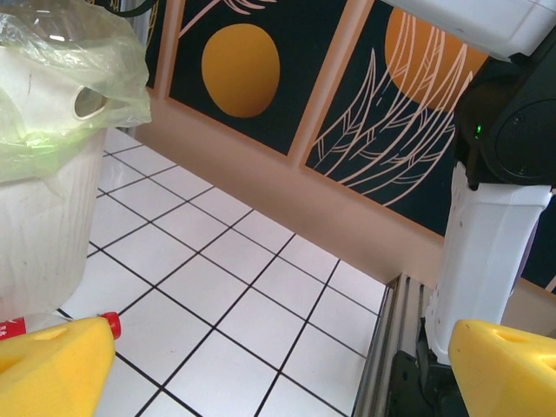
Say the depth of the surface at (348,89). Measure in cm.
Answer:
61.7 centimeters
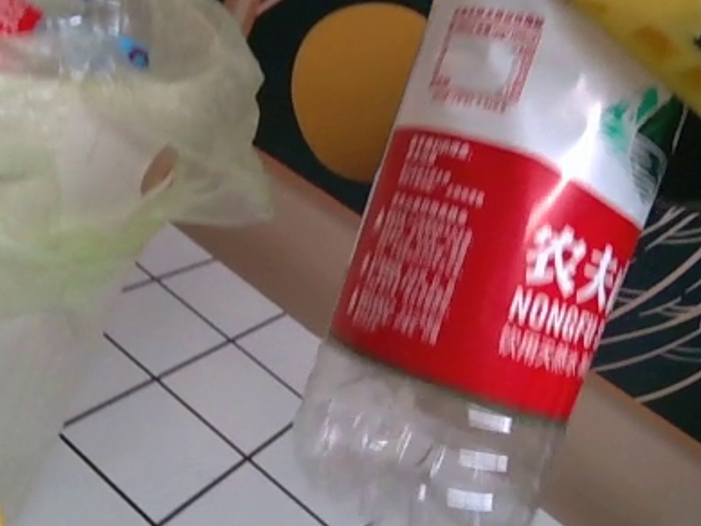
Say the depth of the surface at (17,146). Measure in cm.
Answer:
22.3 centimeters
